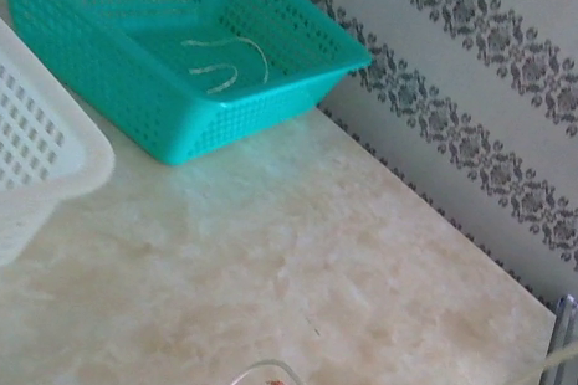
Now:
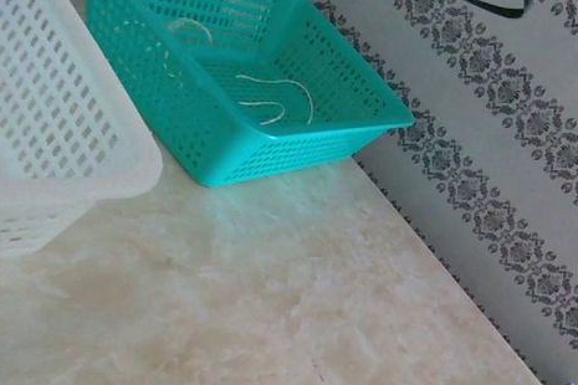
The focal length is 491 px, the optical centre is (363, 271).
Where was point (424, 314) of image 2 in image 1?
[412, 253]
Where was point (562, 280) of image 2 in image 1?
[545, 195]
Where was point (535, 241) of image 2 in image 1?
[513, 161]
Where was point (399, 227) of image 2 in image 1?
[375, 171]
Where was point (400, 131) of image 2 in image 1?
[361, 71]
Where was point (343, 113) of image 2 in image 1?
[299, 63]
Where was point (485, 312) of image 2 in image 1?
[474, 240]
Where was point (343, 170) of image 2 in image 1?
[310, 122]
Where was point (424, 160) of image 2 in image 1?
[390, 97]
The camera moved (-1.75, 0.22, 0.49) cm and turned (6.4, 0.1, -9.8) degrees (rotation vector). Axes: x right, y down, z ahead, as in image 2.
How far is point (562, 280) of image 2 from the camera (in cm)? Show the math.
Same point in image 1: (545, 195)
Lens distortion: small
Corrected for the turn = (545, 195) rotated by (-6.4, -0.1, 9.8) degrees = (548, 282)
Parallax in x = 548 − 562 = -14 px
Pixels from centre = 548 − 363 = 185 px
Depth = (focal length × move right − pixels from centre × move ahead) / parallax = (491 × (-1.75) − 185 × 0.49) / (-14) = (-859.25 − 90.65) / (-14) = -949.9 / (-14) = 67.8 cm
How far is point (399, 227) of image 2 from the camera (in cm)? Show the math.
Same point in image 1: (375, 171)
Lens distortion: small
Corrected for the turn = (375, 171) rotated by (-6.4, -0.1, 9.8) degrees = (386, 230)
Parallax in x = 386 − 399 = -13 px
Pixels from centre = 386 − 363 = 23 px
Depth = (focal length × move right − pixels from centre × move ahead) / parallax = (491 × (-1.75) − 23 × 0.49) / (-13) = (-859.25 − 11.27) / (-13) = -870.52 / (-13) = 67.0 cm
